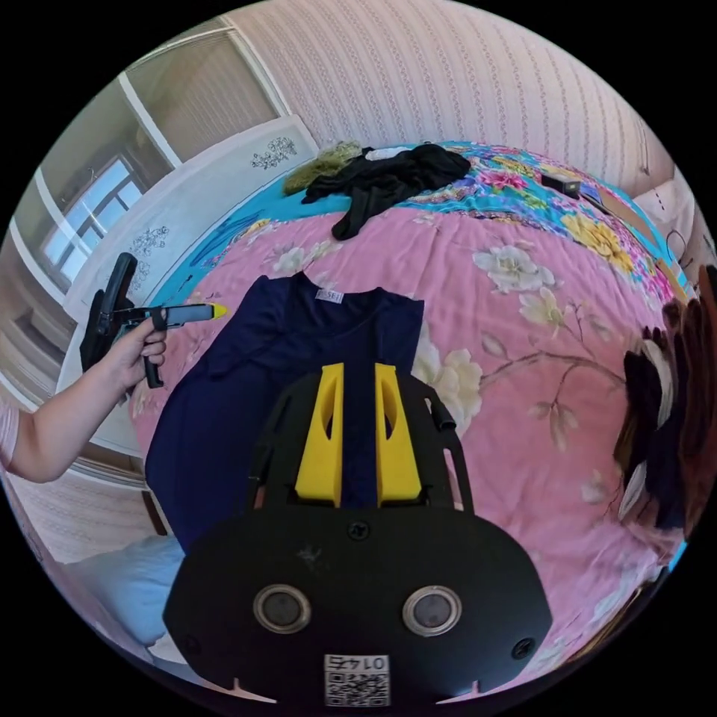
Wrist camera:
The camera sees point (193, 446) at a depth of 0.246 m.
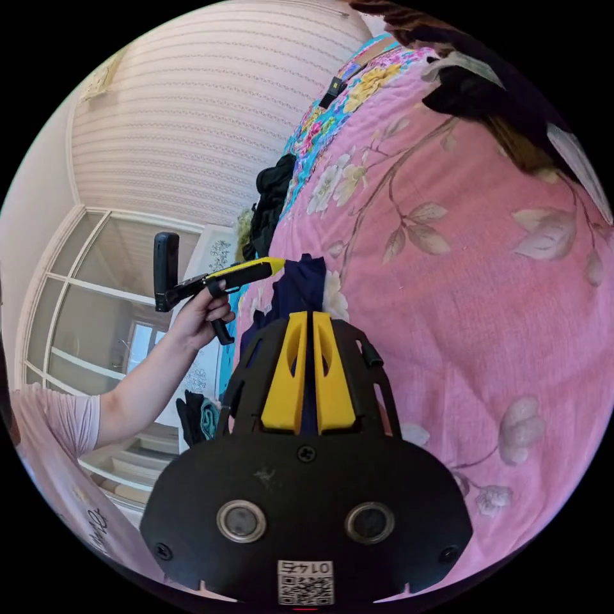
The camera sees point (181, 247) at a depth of 1.653 m.
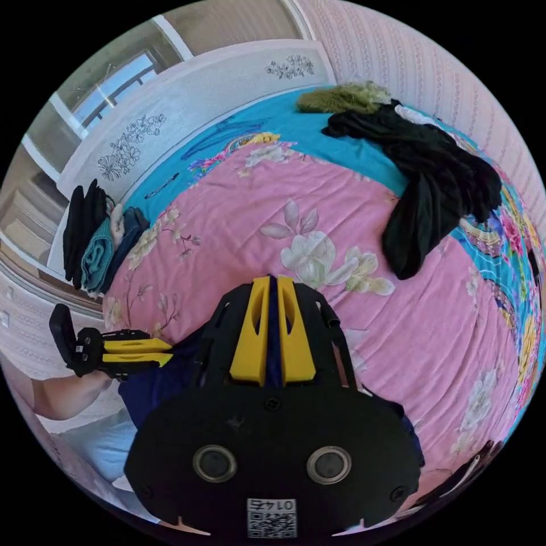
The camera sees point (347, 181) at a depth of 0.244 m.
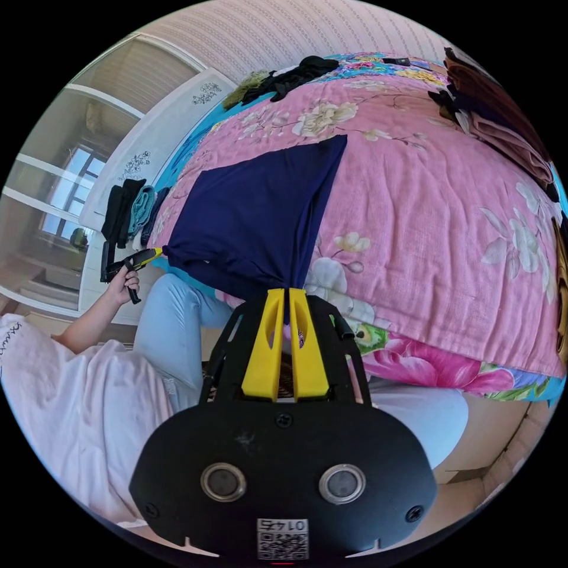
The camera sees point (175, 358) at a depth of 0.295 m.
